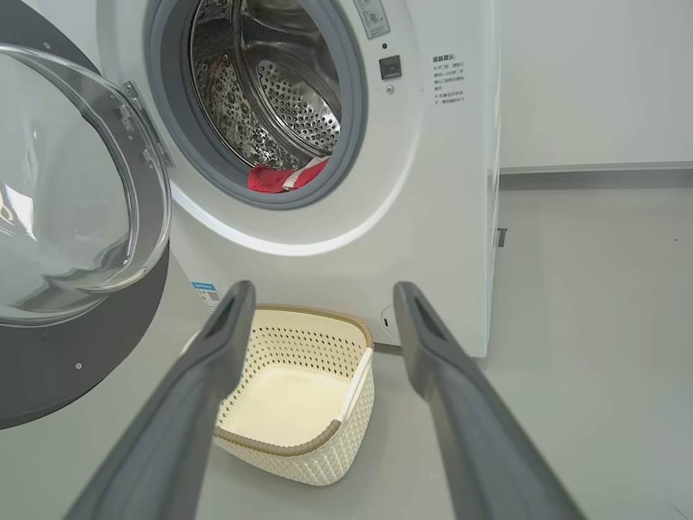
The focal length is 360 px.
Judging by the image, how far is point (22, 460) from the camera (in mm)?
541

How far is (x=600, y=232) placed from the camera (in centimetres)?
76.1

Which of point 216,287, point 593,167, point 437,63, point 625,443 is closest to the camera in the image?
point 437,63

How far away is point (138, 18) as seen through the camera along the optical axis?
39.8 centimetres

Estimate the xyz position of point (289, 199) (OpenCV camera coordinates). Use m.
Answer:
(-0.080, -0.084, 0.491)

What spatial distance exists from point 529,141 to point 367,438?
74.6 centimetres

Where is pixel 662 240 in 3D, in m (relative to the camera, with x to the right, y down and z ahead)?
(0.592, -0.036, 0.711)

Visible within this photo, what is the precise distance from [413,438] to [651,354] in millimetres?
355

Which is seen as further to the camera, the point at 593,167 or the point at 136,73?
the point at 593,167

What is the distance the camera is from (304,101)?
0.633 m

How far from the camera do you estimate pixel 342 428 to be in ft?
1.253

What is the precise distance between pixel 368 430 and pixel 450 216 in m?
0.306

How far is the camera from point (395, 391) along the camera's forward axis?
538 millimetres

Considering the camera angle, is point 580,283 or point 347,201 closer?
point 347,201

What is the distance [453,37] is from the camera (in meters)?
0.304

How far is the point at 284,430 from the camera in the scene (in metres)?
0.511

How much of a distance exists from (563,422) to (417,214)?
32.2 cm

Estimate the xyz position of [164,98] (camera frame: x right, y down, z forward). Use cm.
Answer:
(-24.3, -21.7, 45.2)

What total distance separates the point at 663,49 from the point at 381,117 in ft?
2.160

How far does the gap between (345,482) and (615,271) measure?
585 millimetres

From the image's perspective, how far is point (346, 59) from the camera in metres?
0.355

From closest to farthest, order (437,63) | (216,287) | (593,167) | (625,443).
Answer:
(437,63), (625,443), (216,287), (593,167)

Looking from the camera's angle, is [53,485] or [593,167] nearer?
[53,485]
